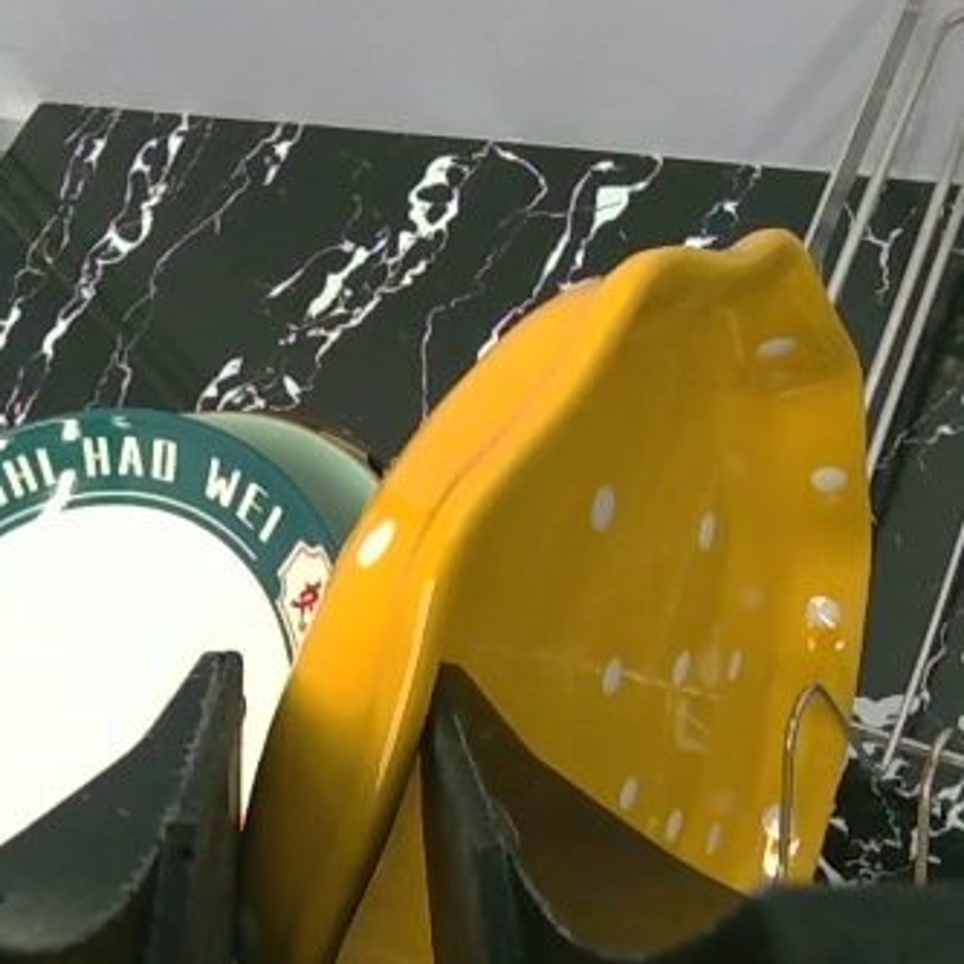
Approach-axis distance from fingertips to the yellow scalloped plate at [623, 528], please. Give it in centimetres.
3 cm more.

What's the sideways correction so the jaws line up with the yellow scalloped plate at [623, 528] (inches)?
2 in right, roughly.

